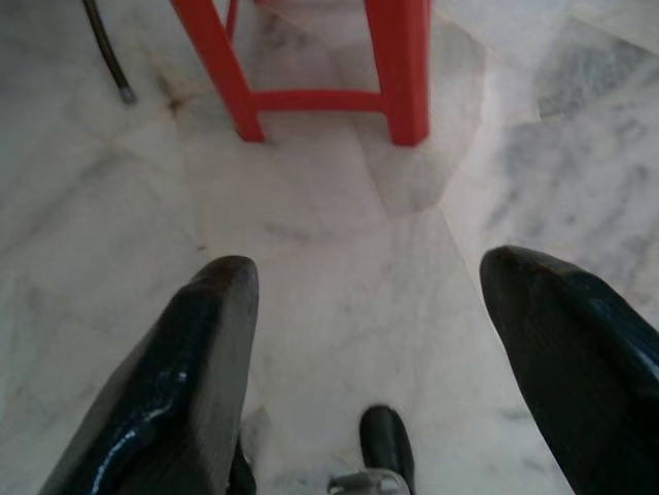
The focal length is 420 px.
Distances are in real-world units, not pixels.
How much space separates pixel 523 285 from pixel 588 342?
0.02 m

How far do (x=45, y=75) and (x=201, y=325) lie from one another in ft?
3.45

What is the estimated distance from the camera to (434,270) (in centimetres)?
66.4

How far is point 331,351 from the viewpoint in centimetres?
66.3

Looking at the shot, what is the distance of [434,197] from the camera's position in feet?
2.27

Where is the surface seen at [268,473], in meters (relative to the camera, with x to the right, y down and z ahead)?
(-0.089, 0.360, 0.640)

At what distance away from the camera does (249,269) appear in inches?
3.75

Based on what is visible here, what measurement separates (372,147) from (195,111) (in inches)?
14.44

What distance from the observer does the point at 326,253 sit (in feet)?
2.30

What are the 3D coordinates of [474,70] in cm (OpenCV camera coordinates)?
(26.2, -30.1, 72.9)

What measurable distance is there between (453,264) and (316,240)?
229 mm

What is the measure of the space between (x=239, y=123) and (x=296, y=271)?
28.4 cm

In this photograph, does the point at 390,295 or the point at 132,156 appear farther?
the point at 132,156

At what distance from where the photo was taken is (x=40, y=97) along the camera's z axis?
2.848 feet

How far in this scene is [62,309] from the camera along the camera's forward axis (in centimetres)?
81.5

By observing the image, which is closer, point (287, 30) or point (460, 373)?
point (460, 373)

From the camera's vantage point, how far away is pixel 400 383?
2.083 feet

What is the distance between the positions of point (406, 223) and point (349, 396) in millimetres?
291

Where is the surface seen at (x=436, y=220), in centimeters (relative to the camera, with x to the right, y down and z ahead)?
(18.1, -3.5, 68.3)

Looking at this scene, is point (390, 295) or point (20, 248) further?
point (20, 248)

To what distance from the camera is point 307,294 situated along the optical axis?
691 millimetres
